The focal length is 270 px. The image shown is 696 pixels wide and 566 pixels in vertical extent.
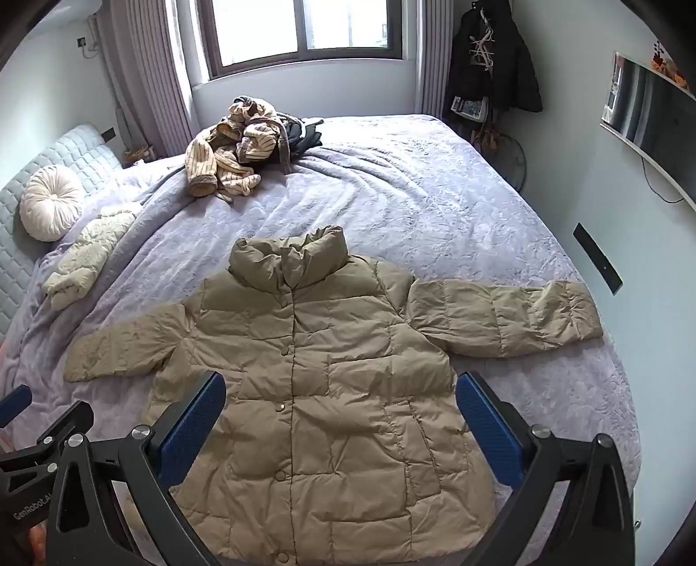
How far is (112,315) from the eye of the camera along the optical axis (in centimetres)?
49.4

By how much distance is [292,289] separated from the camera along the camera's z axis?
1.596ft

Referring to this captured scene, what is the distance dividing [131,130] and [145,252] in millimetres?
1575

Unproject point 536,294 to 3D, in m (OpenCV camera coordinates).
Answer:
(0.367, 0.019, 0.443)

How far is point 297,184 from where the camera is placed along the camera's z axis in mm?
770

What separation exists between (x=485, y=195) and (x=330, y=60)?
4.326 ft

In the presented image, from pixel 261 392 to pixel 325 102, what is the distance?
1.70 metres

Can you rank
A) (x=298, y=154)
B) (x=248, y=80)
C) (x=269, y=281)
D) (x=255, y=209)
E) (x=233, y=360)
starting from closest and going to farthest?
(x=233, y=360)
(x=269, y=281)
(x=255, y=209)
(x=298, y=154)
(x=248, y=80)

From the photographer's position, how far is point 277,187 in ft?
2.52

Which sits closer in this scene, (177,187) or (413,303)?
(413,303)

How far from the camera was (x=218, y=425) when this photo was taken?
311 mm

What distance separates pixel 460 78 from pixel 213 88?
4.947ft

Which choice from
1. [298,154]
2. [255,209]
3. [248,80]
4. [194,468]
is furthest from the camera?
[248,80]

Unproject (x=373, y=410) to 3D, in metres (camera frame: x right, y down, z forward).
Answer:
(0.035, 0.166, 0.330)

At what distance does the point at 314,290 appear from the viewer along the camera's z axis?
0.48m

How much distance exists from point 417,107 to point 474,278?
1416 mm

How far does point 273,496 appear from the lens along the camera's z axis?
247mm

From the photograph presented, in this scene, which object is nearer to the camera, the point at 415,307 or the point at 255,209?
the point at 415,307

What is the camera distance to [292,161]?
866mm

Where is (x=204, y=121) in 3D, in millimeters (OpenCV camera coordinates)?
(-956, -1114, 1442)

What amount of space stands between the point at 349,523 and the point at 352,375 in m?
0.20

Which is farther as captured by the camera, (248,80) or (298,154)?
(248,80)

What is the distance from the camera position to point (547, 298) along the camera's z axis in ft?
1.38
